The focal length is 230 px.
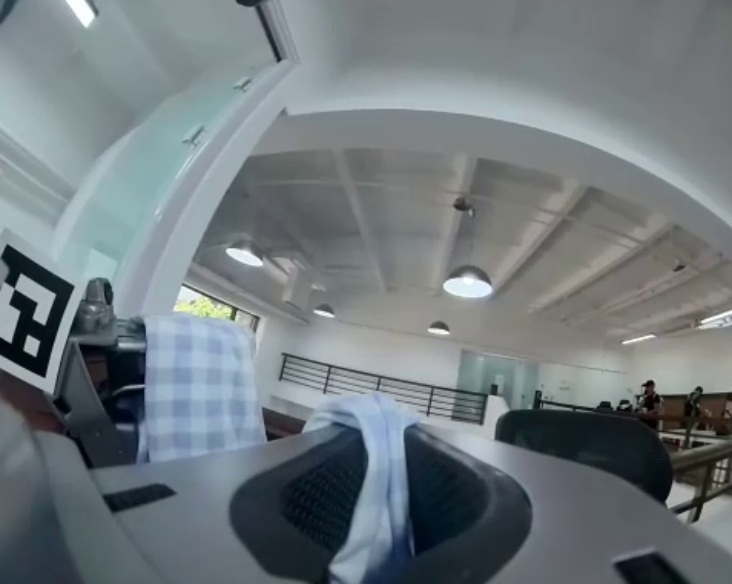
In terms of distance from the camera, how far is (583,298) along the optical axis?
13.675 feet

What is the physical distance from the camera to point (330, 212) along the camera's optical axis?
4.01m

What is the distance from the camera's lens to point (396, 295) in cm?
654.8

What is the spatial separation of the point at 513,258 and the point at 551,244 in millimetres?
833

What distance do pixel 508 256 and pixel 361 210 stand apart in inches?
118.43

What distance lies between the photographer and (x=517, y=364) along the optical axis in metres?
5.52

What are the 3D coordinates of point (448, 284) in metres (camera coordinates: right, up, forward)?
(0.855, 0.085, 2.300)

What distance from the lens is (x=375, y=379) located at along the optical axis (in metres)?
6.04

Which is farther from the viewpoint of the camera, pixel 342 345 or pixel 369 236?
pixel 342 345

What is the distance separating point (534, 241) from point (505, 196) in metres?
1.05

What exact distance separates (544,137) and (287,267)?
431.1cm

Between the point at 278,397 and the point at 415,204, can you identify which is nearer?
the point at 415,204

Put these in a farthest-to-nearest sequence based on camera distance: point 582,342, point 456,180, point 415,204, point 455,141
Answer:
point 582,342 → point 415,204 → point 456,180 → point 455,141

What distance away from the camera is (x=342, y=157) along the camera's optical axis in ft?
8.68

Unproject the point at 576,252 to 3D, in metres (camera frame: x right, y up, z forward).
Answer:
(3.744, 0.792, 3.190)

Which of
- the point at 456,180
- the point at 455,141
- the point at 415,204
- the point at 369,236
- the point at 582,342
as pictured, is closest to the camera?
the point at 455,141

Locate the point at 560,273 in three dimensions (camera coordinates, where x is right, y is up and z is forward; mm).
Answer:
(4091, 456, 3923)

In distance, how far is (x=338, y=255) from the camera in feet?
17.81

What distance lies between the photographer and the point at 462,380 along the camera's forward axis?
18.747ft

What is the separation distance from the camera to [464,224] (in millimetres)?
3683

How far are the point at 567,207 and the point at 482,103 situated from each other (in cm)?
276.2

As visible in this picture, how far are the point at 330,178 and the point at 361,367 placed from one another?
4743 millimetres

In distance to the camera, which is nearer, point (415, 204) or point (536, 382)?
point (415, 204)
